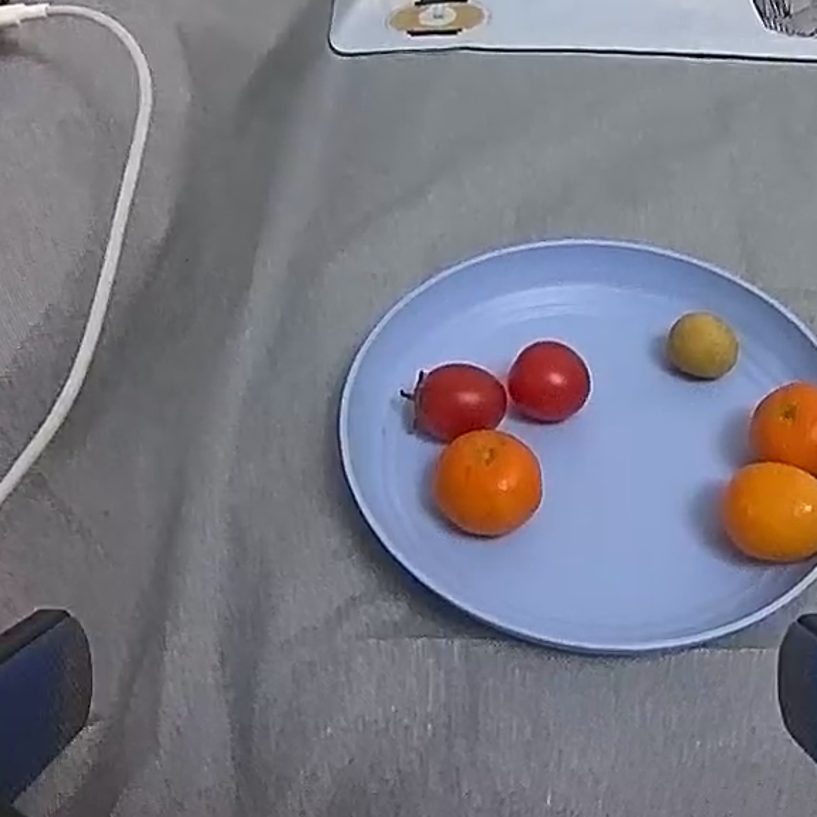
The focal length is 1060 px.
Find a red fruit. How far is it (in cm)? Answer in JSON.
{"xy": [459, 395], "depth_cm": 39.7}
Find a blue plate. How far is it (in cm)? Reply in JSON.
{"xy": [625, 561], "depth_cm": 36.9}
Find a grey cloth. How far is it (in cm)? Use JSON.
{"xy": [301, 735], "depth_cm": 32.9}
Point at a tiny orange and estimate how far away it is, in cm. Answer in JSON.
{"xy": [799, 426], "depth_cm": 37.5}
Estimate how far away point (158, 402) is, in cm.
37.7
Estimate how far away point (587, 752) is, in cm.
32.1
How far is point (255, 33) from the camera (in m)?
0.450
